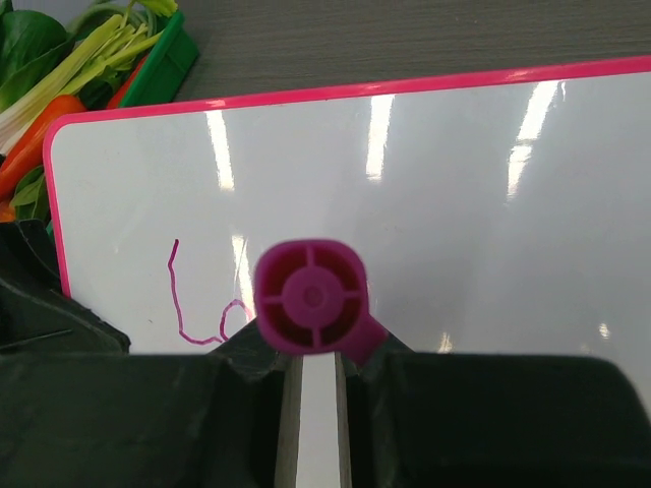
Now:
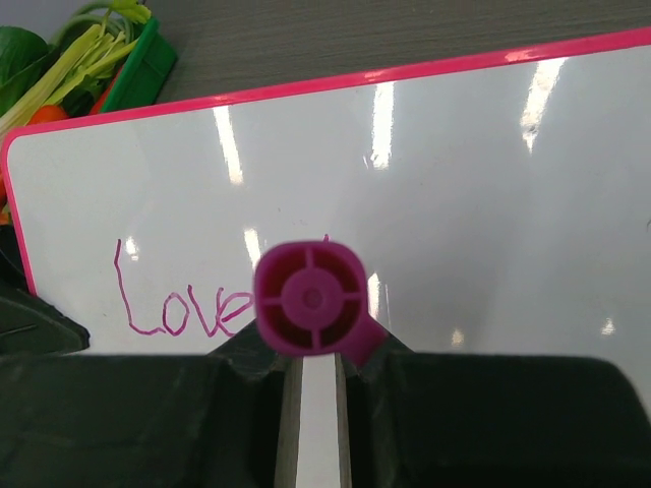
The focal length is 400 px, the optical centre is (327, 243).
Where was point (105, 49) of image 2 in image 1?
[125, 40]
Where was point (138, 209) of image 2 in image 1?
[202, 211]
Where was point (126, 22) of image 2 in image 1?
[149, 15]
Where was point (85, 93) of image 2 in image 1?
[104, 84]
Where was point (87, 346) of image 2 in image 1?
[125, 353]
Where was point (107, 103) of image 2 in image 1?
[127, 97]
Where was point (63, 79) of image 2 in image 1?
[80, 69]
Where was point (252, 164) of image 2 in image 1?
[344, 167]
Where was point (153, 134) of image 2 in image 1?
[228, 130]
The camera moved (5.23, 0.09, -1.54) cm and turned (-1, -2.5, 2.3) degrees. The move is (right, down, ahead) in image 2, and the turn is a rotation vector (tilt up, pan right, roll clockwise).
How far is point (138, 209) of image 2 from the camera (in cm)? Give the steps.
Match in image 1: (202, 211)
Lens distortion: small
Corrected for the turn = (202, 211) rotated by (1, 2.5, -2.3) degrees = (219, 209)
Disparity in x = 219 - 138 = 81 px
Pixels from centre = 219 - 327 = -108 px
Depth = (focal length × move right - pixels from centre × move ahead) / disparity = (400 × 5.23 - (-108) × (-1.54)) / 81 = (2092 - 166.32) / 81 = 1925.68 / 81 = 23.8 cm
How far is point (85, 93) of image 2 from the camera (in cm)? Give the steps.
Match in image 1: (104, 84)
Lens distortion: small
Corrected for the turn = (104, 84) rotated by (1, 2.5, -2.3) degrees = (119, 88)
Disparity in x = 119 - 85 = 34 px
Pixels from centre = 119 - 327 = -208 px
Depth = (focal length × move right - pixels from centre × move ahead) / disparity = (400 × 5.23 - (-208) × (-1.54)) / 34 = (2092 - 320.32) / 34 = 1771.68 / 34 = 52.1 cm
